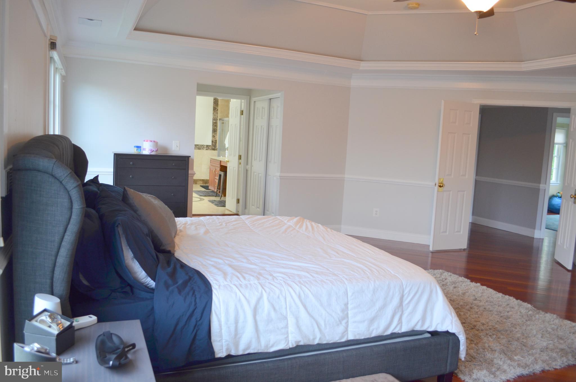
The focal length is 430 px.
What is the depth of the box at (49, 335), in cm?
150.9
